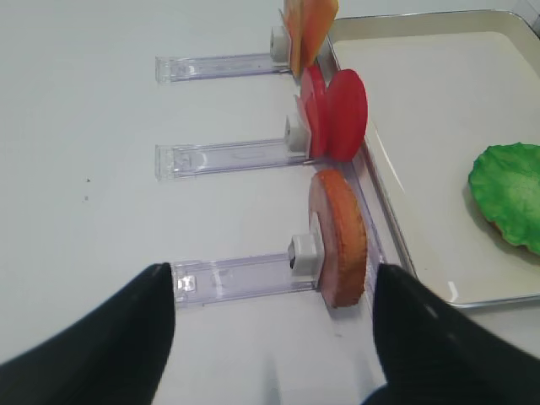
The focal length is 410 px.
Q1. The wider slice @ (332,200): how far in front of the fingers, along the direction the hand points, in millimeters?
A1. 138 millimeters

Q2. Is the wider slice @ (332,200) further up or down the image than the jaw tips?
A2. Up

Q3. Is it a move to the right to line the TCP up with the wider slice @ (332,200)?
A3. Yes

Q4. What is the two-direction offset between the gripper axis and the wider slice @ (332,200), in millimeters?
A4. 40 millimeters right, 36 millimeters down

